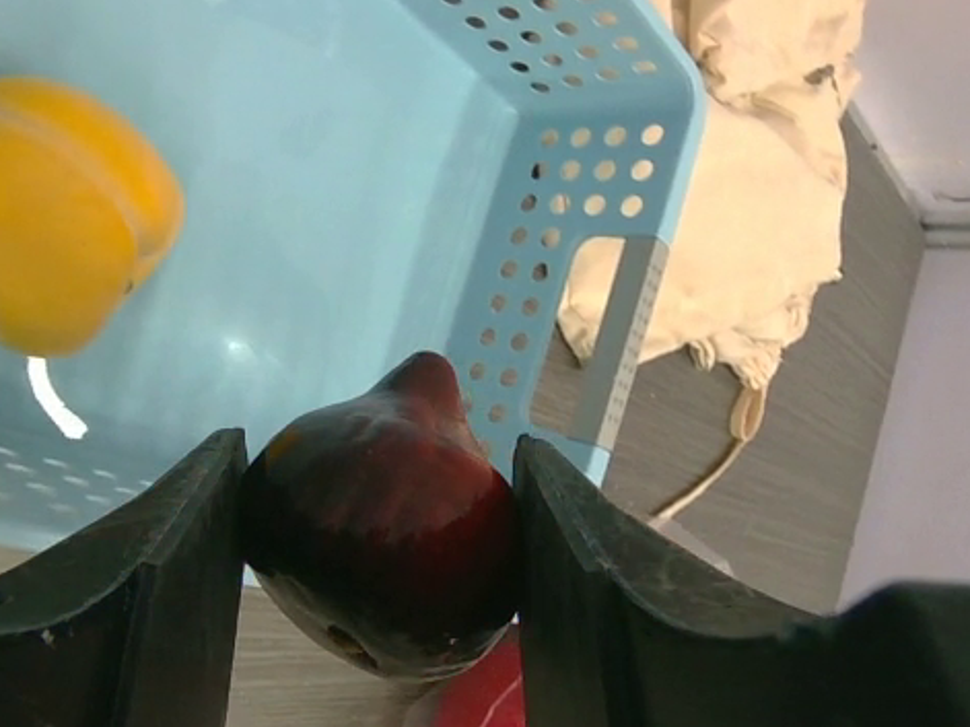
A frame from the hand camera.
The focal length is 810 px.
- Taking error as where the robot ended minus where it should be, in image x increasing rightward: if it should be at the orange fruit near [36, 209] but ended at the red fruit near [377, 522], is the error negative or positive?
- Positive.
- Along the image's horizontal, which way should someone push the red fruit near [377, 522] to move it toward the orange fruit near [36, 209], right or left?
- Left.
